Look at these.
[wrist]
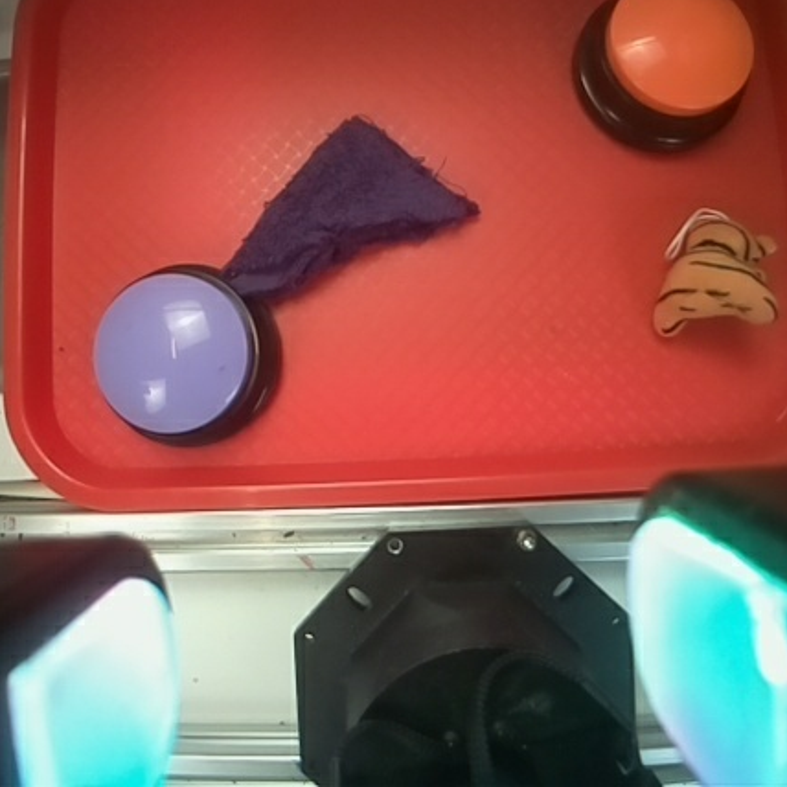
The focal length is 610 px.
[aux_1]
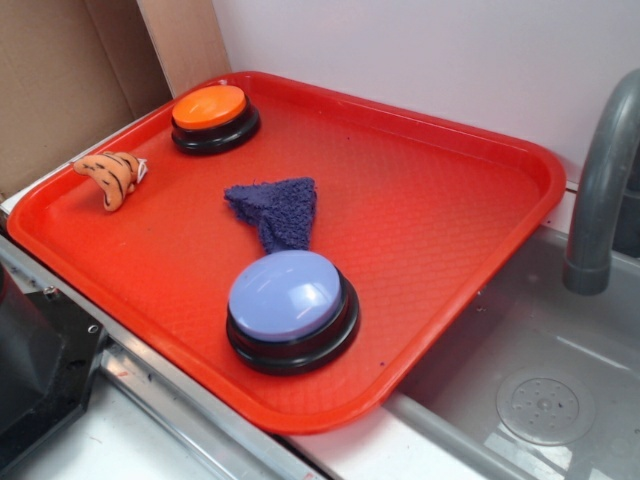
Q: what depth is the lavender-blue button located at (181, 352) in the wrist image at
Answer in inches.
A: It's 10.5 in away.
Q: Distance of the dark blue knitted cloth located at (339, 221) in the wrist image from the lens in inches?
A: Around 11.1 in.
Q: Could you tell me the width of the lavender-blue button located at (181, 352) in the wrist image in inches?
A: About 2.9 in, judging by the image.
